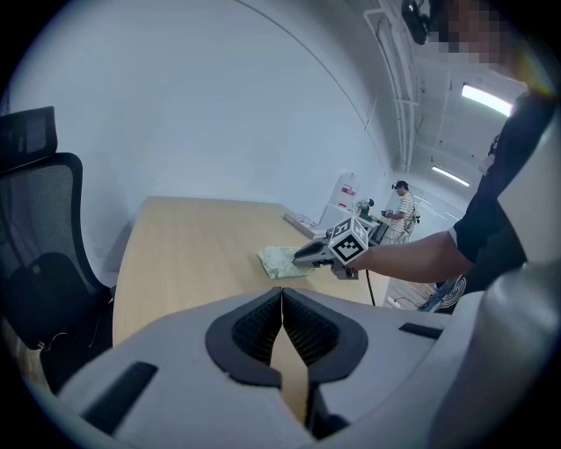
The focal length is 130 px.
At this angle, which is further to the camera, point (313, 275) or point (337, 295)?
point (313, 275)

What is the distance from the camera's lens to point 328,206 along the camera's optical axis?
1783 mm

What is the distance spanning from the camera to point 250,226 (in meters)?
0.64

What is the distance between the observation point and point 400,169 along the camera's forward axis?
3.20 meters

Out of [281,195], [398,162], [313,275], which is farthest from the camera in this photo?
[398,162]

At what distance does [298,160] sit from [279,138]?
288 millimetres

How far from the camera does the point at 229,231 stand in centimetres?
53.5

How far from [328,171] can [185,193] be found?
4.768ft

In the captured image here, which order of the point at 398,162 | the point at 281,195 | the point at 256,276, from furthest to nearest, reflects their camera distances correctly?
the point at 398,162, the point at 281,195, the point at 256,276

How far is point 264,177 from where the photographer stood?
0.99 metres

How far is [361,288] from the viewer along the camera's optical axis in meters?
0.45

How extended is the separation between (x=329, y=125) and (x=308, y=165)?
1.656 ft

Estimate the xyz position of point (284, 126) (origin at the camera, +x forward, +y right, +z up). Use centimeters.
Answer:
(87.0, 3.0, 74.3)

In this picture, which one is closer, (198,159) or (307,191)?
(198,159)

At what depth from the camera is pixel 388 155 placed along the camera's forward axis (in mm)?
2641

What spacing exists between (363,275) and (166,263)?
74.7 cm

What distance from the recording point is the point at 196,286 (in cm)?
26.9

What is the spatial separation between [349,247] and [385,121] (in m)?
3.26

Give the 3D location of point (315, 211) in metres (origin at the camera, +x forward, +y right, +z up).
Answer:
(1.681, 0.450, 0.171)

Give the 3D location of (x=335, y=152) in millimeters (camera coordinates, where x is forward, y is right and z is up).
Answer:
(1380, 648, 850)

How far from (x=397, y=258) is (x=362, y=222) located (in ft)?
7.18

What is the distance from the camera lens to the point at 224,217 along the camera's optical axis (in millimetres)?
630

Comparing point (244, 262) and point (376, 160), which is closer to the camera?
point (244, 262)
